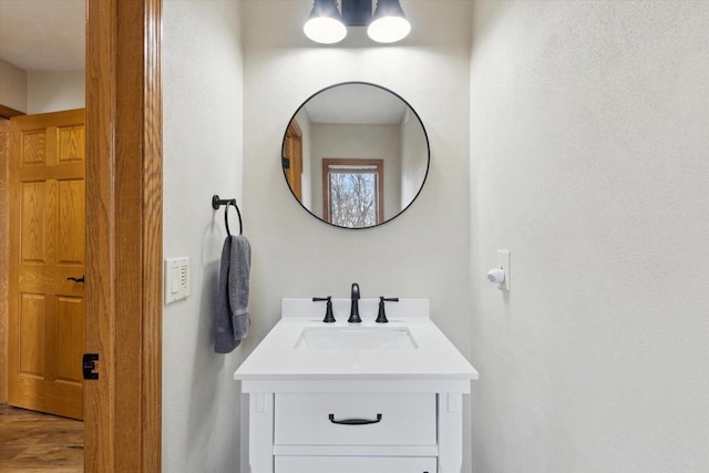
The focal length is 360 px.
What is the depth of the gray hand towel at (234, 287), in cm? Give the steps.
Edges: (237, 235), (230, 352)
True size: about 39.1 cm
Size in the image = sqrt((237 - 230)^2 + (352 - 235)^2) = 117 px
Distance from the camera = focal length * true size / size in the image = 360 * 39.1 / 117 = 120.3 cm
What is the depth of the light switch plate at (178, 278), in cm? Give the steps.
Edges: (176, 257), (176, 301)
True size: about 11.9 cm
Size in the image = 301 - 257 = 44 px
Distance from the camera = focal length * true size / size in the image = 360 * 11.9 / 44 = 97.4 cm
